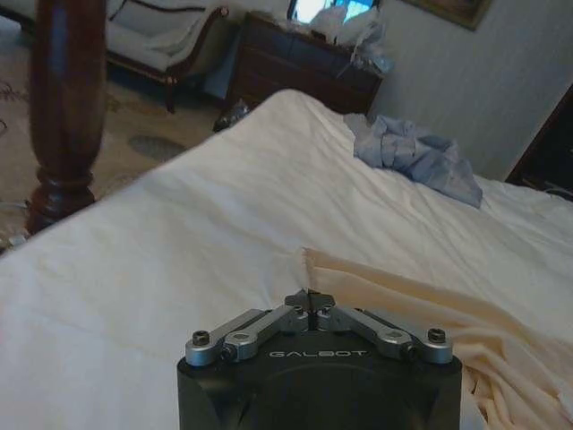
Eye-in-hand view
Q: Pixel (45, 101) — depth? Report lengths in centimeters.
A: 48.3
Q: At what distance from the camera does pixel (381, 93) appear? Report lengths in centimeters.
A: 327.0
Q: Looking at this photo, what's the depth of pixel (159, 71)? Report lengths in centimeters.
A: 267.7
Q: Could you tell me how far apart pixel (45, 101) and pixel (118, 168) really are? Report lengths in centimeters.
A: 136.7
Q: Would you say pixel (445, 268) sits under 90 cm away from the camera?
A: yes
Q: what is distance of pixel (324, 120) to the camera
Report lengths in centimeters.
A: 127.8
